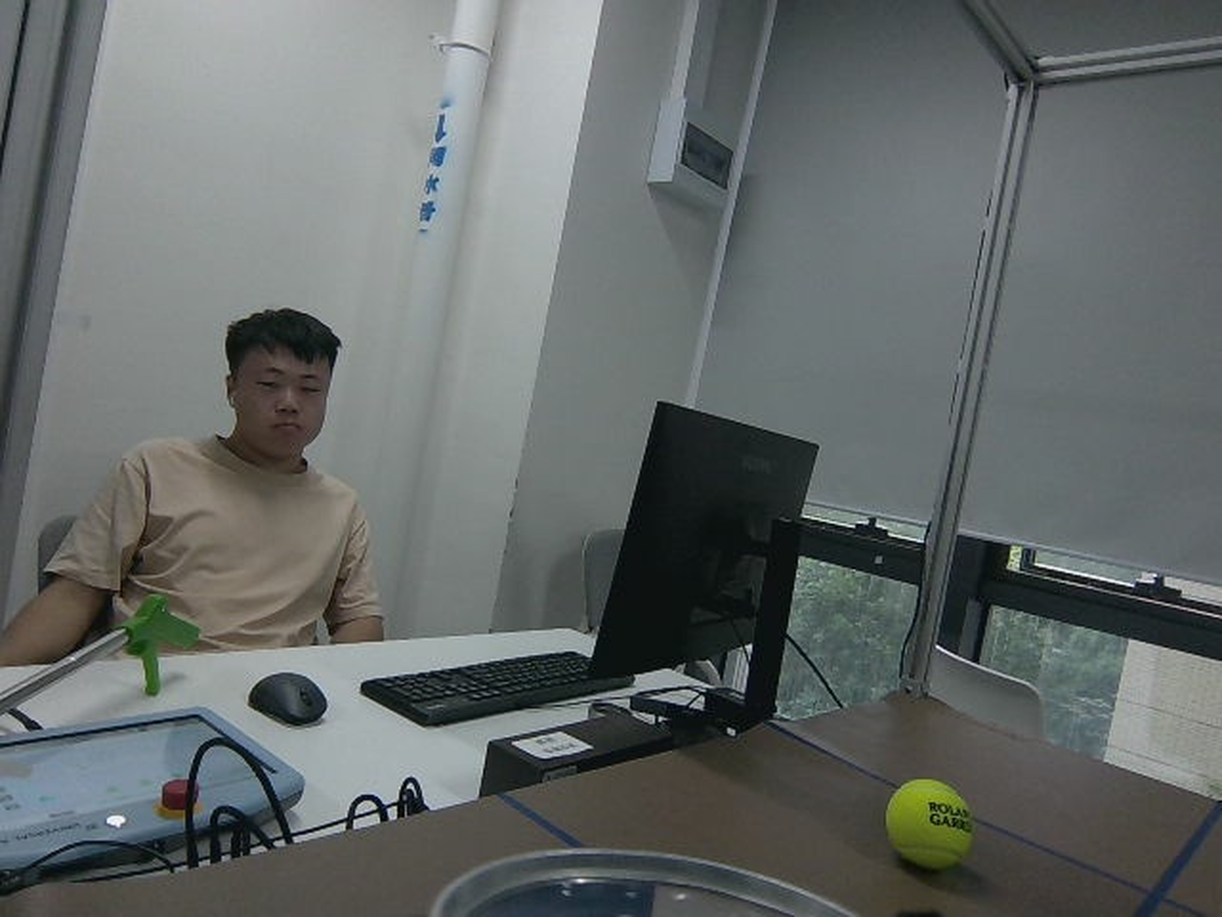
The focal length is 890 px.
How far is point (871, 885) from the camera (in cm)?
67.1
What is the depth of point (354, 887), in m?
0.541
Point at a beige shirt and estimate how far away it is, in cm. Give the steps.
Position in the image: (252, 553)
Edges: (101, 492), (381, 612)
Apparent span = sqrt((381 - 101)^2 + (612 - 492)^2) = 305 px
True span ≈ 53.7 cm
Distance = focal length * true span / apparent span = 890 * 53.7 / 305 = 156.7 cm
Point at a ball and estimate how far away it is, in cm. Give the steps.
Position in the image: (927, 812)
Edges: (886, 825), (972, 825)
Apparent span = 972 - 886 = 86 px
True span ≈ 6.6 cm
Distance = focal length * true span / apparent span = 890 * 6.6 / 86 = 68.3 cm
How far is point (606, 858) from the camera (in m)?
0.612
